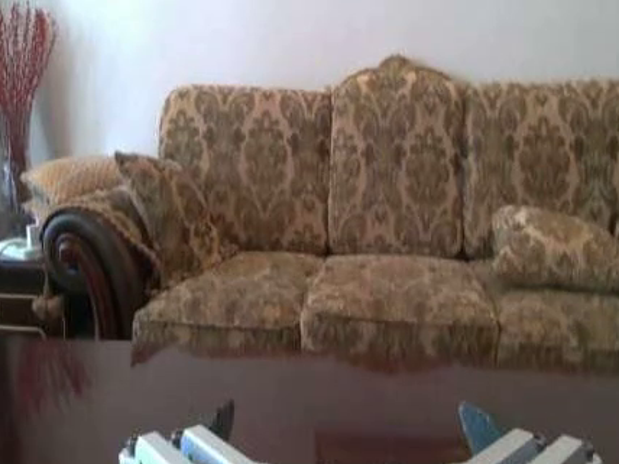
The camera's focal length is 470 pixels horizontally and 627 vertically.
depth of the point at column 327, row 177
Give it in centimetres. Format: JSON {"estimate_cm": 199.3}
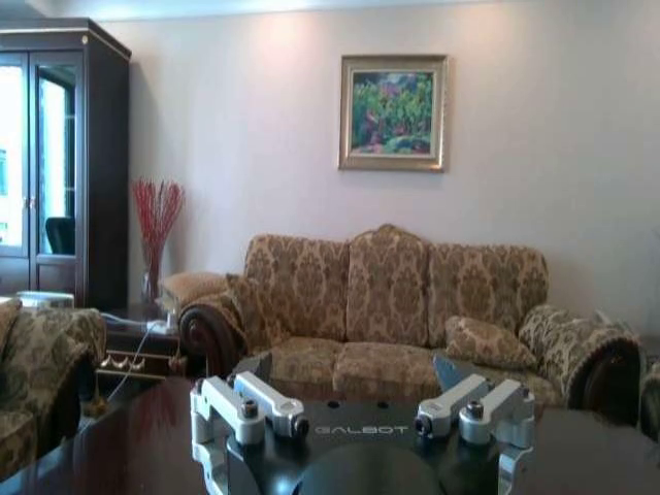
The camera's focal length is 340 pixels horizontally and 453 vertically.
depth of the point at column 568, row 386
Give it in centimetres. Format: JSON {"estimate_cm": 155.4}
